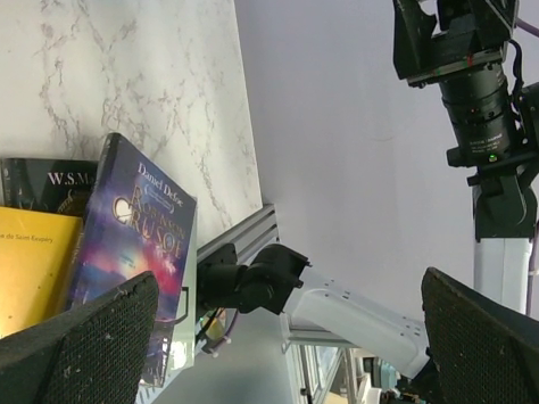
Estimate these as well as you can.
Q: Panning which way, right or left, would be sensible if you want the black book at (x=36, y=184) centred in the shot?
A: left
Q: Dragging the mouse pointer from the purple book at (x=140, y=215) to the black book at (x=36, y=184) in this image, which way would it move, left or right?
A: left
